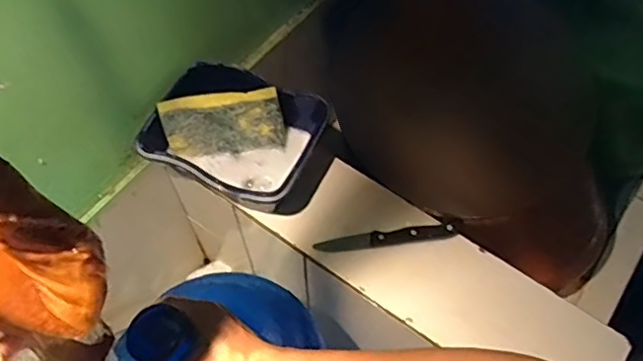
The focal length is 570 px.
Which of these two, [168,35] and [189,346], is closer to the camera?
[189,346]

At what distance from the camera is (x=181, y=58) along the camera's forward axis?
0.713 metres

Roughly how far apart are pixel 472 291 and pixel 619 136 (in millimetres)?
398

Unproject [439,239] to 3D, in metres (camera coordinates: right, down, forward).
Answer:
(0.143, 0.071, 0.690)

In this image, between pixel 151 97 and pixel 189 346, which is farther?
pixel 151 97

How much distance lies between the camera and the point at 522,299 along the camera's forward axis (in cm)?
65.5

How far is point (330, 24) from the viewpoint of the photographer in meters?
0.922

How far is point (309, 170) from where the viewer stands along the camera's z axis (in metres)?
0.754

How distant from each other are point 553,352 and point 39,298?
0.525 meters

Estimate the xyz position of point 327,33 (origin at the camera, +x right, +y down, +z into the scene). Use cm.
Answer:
(1.0, -24.0, 92.9)

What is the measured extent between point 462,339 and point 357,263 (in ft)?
0.476

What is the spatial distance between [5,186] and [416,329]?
1.590 ft

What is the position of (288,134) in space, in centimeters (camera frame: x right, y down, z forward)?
(-4.3, -6.0, 75.1)

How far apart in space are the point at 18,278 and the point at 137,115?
40.9cm

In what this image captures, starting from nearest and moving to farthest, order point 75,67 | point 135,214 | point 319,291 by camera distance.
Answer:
point 75,67 < point 319,291 < point 135,214

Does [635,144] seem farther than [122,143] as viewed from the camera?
Yes

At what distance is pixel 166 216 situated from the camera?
110.3cm

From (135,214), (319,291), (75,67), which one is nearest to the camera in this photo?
(75,67)

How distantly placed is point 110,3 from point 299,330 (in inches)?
15.45

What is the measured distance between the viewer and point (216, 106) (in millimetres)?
699

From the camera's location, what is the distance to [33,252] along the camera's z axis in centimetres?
30.3

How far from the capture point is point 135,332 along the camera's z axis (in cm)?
51.1

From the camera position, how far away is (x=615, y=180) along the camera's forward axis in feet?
2.983
